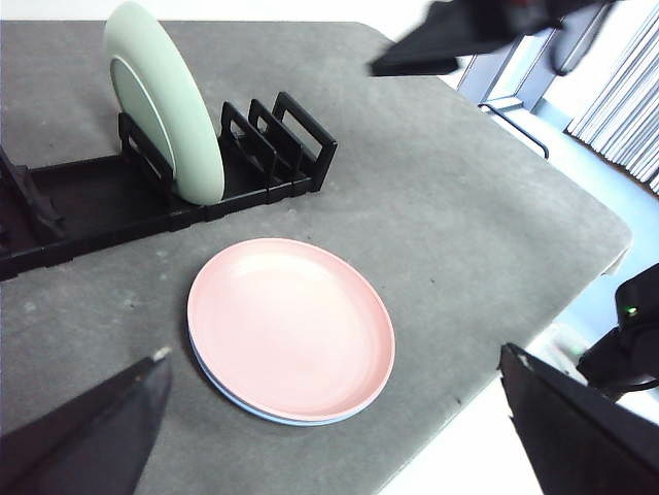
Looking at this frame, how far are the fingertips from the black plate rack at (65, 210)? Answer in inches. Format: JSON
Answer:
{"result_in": 17.6}
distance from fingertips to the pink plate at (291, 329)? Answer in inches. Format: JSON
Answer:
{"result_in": 13.7}
